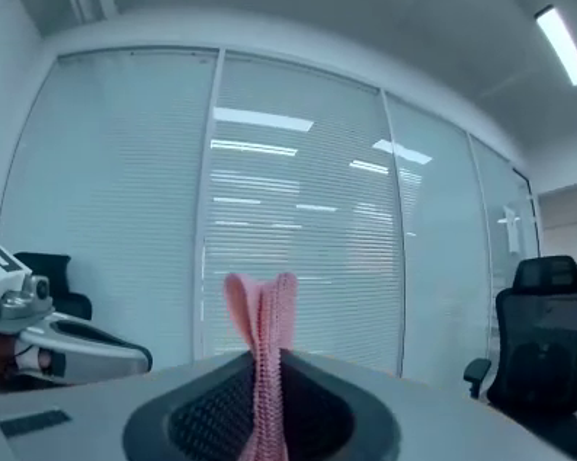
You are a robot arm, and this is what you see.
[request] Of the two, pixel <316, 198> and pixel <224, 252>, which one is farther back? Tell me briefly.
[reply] Probably pixel <316, 198>.
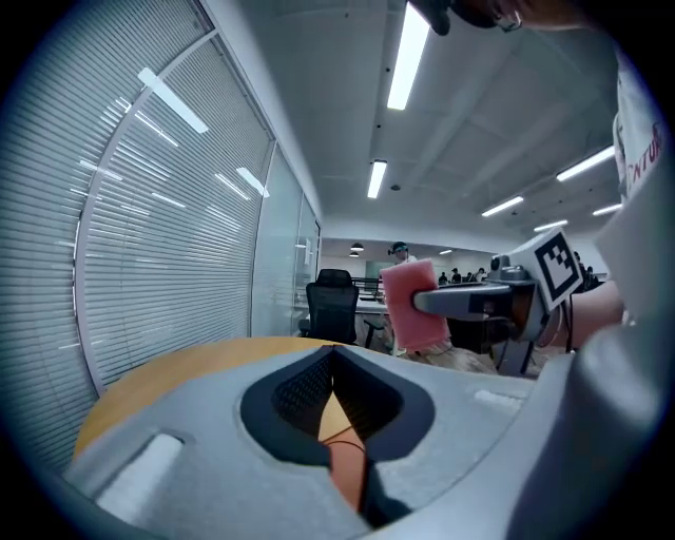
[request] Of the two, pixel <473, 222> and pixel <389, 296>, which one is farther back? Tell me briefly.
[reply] Probably pixel <473, 222>.
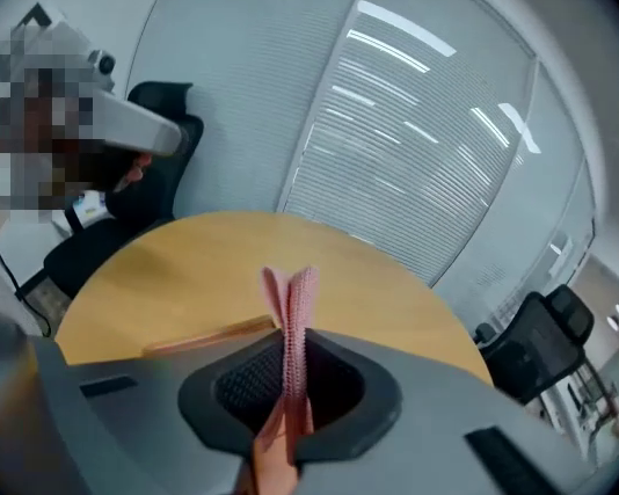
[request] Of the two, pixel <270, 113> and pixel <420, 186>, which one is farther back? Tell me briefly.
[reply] Probably pixel <420, 186>.
